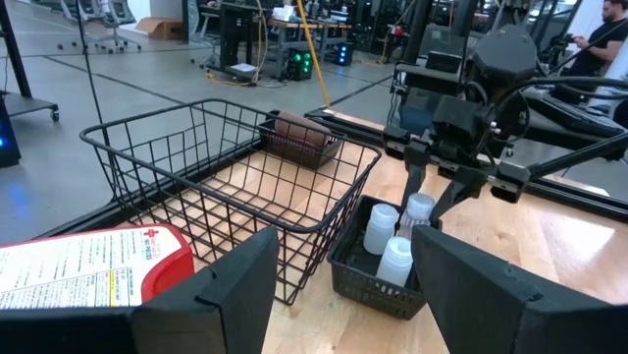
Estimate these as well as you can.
Query: the depth at point (283,308)? Use a full sentence.
Result: In this image, the depth of point (283,308) is roughly 32.9 cm.
Query: closest to cam between point (438,301) and point (44,103)? Use a full sentence.
Result: Of point (438,301) and point (44,103), the camera is closer to point (438,301).
Query: Please compute the straight-line distance between point (283,308) and point (413,32). Use a full sentence.
Result: The straight-line distance between point (283,308) and point (413,32) is 111.5 cm.
Query: From where this photo was taken, how far away is point (214,29)? Use a full sentence.
Result: Point (214,29) appears at a camera distance of 508.3 cm.
Query: In three-dimensional space, how far apart are point (44,103) and point (214,29)? Use a full sentence.
Result: The actual distance between point (44,103) and point (214,29) is close to 320.0 cm.
Query: Does the gap between the lens and point (550,270) exceed 65 cm? True or false?
Result: false
Query: I'd like to know the distance between point (438,301) and point (550,270). Use a full sentence.
Result: A string stretched from point (438,301) to point (550,270) would measure 48.1 cm.
